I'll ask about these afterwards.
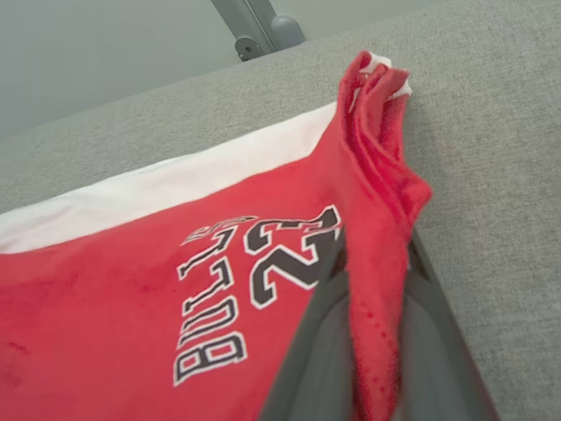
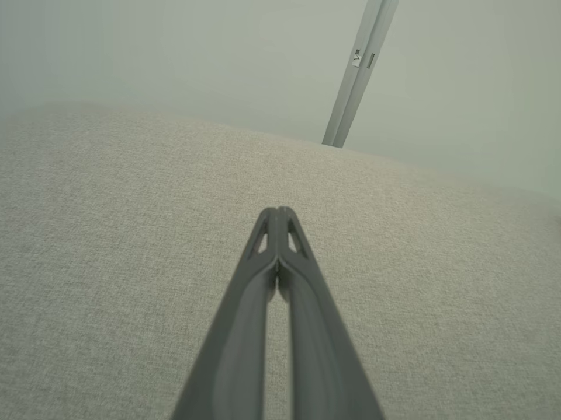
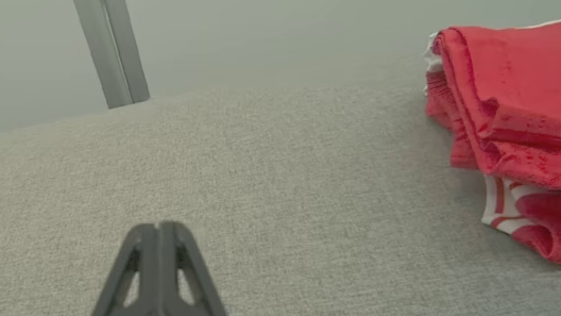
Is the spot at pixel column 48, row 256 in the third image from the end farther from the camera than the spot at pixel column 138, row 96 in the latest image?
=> no
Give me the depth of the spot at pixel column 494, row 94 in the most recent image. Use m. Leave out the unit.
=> 0.269
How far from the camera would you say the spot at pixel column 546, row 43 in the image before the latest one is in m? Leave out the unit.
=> 0.678
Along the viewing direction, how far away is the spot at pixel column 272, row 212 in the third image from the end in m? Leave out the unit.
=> 0.155
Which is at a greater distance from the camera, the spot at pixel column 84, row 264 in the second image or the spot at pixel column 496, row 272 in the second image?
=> spot at pixel column 496, row 272 in the second image
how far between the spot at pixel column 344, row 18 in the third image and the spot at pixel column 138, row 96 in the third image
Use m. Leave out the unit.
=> 0.325
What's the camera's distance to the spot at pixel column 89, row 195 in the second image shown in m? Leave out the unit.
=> 0.257
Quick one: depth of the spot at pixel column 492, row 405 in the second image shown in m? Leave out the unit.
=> 0.203
